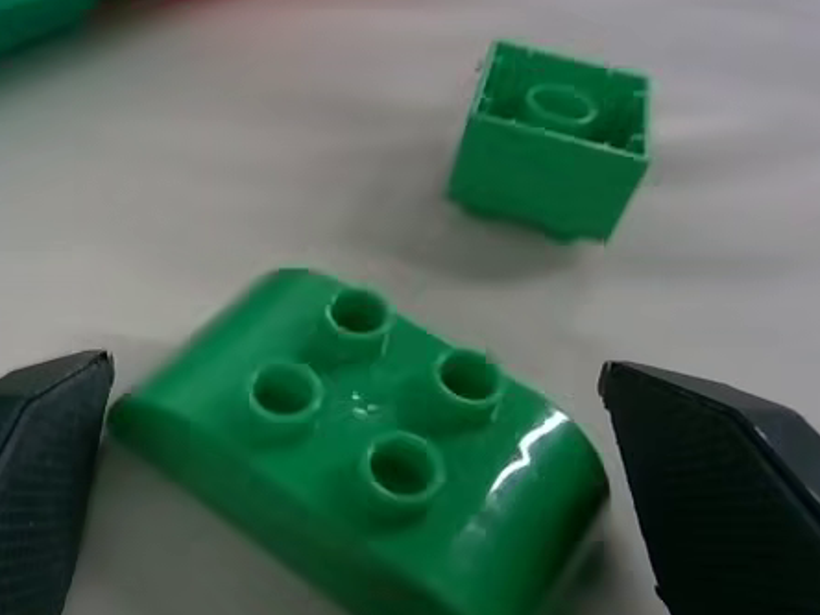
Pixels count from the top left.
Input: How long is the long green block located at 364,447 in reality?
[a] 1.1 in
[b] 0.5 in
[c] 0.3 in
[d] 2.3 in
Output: d
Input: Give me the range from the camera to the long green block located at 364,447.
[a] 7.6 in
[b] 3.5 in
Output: b
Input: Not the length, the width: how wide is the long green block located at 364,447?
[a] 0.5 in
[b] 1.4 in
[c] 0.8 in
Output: b
